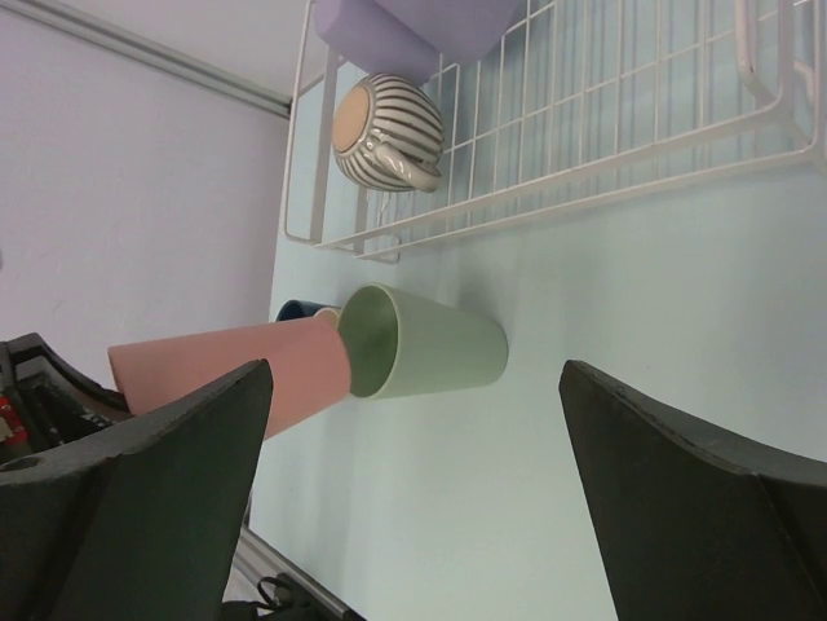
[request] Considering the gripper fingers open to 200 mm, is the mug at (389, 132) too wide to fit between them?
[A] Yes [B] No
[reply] [B]
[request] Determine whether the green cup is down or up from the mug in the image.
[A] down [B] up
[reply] [A]
